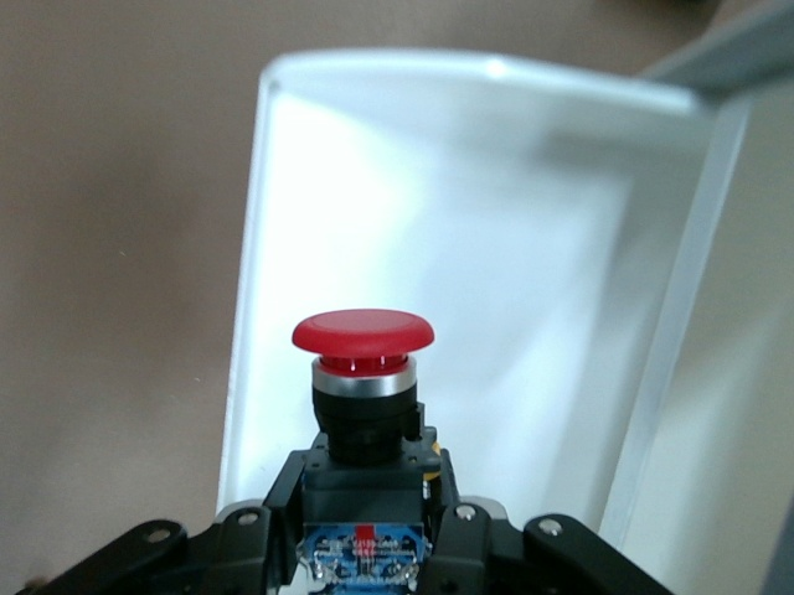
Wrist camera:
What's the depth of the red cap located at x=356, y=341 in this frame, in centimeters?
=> 13.2
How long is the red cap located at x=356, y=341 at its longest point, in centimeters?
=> 3.9
